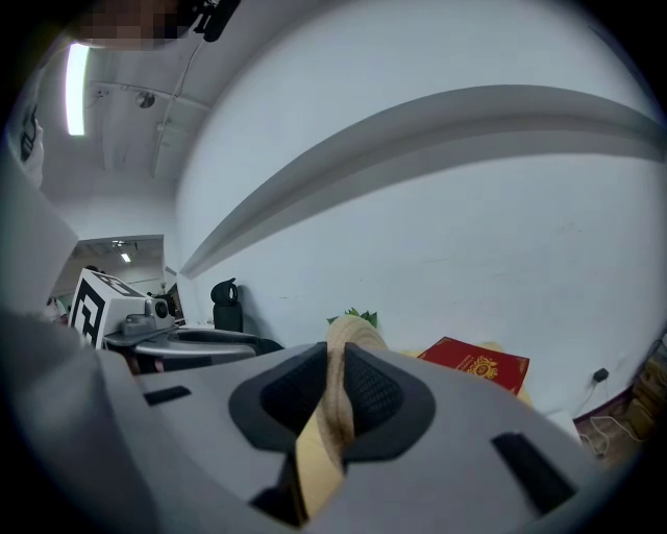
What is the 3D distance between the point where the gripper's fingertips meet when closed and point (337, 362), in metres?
0.025

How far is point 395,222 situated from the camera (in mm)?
508

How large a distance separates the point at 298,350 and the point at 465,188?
1.956 feet

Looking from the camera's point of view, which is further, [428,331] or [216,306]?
[216,306]

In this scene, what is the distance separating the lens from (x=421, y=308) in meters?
0.495

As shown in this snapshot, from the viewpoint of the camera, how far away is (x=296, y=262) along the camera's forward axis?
0.743 m

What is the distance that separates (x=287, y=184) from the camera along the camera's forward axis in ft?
2.057

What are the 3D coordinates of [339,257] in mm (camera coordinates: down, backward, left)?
(-35, -627, -11)

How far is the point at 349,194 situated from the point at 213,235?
1.018 m

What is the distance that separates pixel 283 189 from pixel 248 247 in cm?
48.7

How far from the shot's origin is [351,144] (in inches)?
17.97

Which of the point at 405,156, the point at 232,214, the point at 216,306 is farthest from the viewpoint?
the point at 216,306

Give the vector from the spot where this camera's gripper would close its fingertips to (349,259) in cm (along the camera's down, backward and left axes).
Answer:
(-7.9, -50.0, -5.8)

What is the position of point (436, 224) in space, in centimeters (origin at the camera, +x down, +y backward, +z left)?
(-13.1, -44.5, -31.7)

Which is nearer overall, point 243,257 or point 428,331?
point 428,331

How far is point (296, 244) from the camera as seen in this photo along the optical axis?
0.730m

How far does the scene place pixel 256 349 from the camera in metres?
0.115

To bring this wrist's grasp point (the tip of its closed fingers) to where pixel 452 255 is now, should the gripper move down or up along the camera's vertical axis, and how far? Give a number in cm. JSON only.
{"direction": "up", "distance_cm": 8.8}

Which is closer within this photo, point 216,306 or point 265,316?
point 265,316

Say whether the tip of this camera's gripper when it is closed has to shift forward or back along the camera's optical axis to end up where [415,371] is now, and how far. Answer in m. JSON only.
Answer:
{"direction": "back", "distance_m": 0.044}

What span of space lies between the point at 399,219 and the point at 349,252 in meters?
0.220

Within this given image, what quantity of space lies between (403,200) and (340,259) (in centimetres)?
31.9

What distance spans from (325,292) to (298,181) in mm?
503

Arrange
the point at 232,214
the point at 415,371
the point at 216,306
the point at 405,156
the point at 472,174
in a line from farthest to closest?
the point at 216,306 > the point at 232,214 > the point at 405,156 > the point at 472,174 > the point at 415,371

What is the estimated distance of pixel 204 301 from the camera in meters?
1.623

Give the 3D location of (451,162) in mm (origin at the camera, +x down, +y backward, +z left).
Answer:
(-335, -387, -372)

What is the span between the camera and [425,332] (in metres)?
0.492
